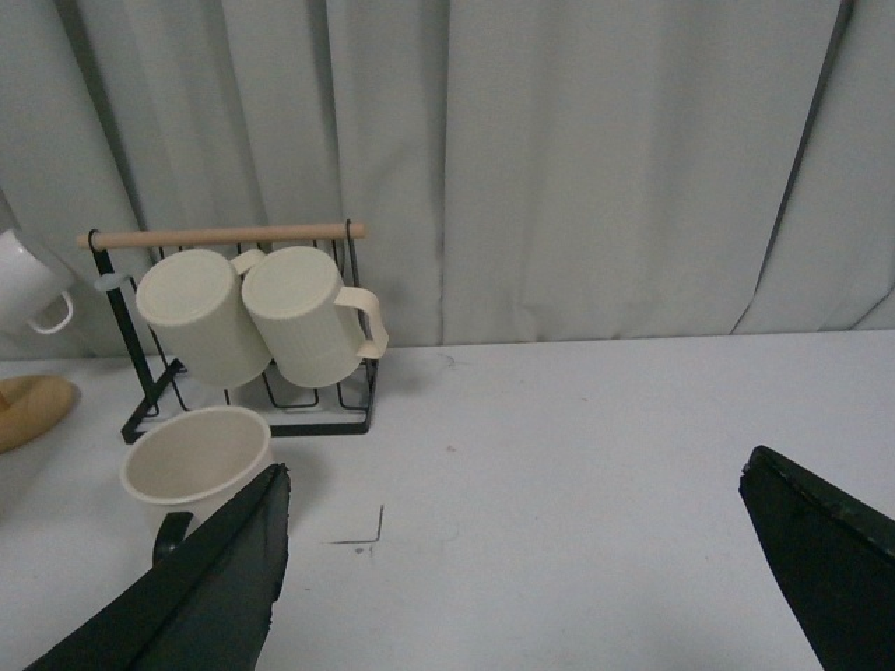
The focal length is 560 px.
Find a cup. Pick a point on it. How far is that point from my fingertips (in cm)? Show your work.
Where the fingertips would meet: at (491, 467), depth ≈ 10.0 cm
Cup: at (302, 308), depth ≈ 40.7 cm
Ahead = object depth - fingertip depth = 40.7 - 10.0 = 30.7 cm
Right of the fingertips ≈ -11.4 cm
Down from the fingertips ≈ -4.7 cm
Total distance = √(ahead² + right² + down²) = √(30.7² + (-11.4)² + (-4.7)²) = 33.1 cm
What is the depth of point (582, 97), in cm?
46.5
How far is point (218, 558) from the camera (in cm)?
7.4
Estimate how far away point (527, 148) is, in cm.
48.3
